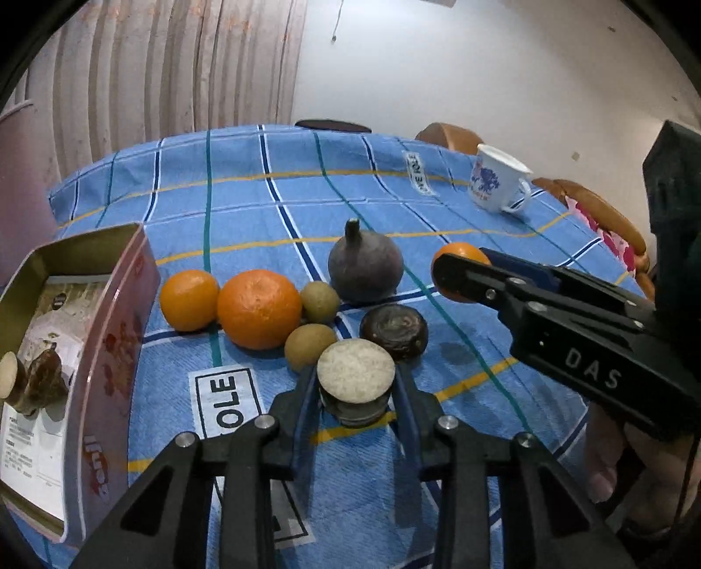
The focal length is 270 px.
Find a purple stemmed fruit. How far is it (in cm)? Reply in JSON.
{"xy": [366, 267], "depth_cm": 16.2}
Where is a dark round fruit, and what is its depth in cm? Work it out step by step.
Location: (393, 333)
Endpoints: (369, 310), (425, 348)
Apparent size = √((425 − 369)² + (348 − 310)²) = 68 px
Real size ≈ 3.8 cm
Distance from the camera = focal length × real size ÷ apparent size = 270 × 3.8 ÷ 68 = 15.1 cm
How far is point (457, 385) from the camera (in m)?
0.147
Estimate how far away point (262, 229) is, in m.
0.230
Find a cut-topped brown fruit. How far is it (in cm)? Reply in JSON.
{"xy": [356, 372], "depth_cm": 10.9}
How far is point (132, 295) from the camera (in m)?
0.121
